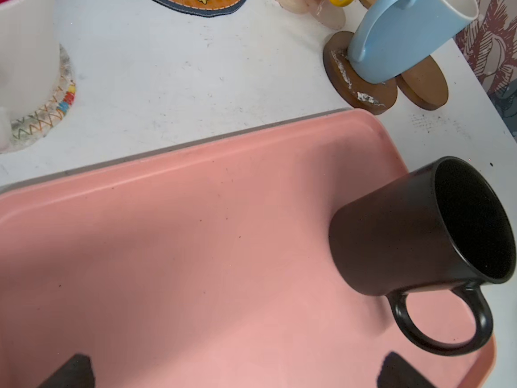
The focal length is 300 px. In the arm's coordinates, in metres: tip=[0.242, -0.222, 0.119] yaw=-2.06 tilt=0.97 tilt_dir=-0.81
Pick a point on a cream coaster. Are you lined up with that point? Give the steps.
Cream coaster: at (39, 120)
Going straight down, the gripper lands at: (161, 355)
Error right in the image ~ -0.093 m
Error up in the image ~ 0.130 m
Image right, in the arm's axes = (cos(yaw), sin(yaw)) = (cos(-2.06), sin(-2.06)) = (-0.470, -0.883)
Image up, in the arm's axes = (-sin(yaw), cos(yaw)) = (0.883, -0.470)
Move = error right * image right + error up * image up = -0.093 * (-0.470, -0.883) + 0.130 * (0.883, -0.470) = (0.159, 0.021) m
Goal = tip + move = (0.242, -0.222) + (0.159, 0.021) = (0.401, -0.201) m
Distance to move = sqrt(0.159**2 + 0.021**2) = 0.160 m
Lined up (within 0.02 m)? 0.160 >= 0.02, so no
